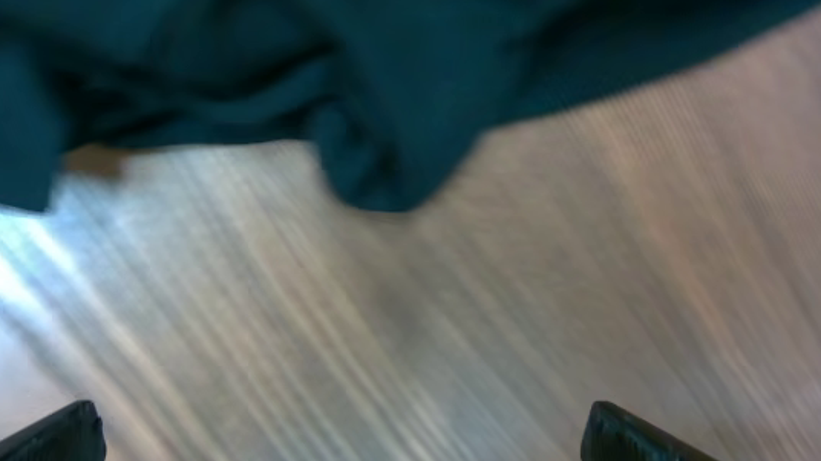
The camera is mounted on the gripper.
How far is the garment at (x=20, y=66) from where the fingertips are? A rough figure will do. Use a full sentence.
The straight-line distance between the gripper tips and the garment is 17cm.
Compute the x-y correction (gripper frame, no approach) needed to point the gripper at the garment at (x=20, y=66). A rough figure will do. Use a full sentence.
In the tool frame, pointing the fingers straight at the garment at (x=20, y=66) calls for a shift of 11cm to the left and 5cm up.
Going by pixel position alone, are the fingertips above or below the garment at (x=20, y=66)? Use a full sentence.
In the photo, the fingertips are below the garment at (x=20, y=66).
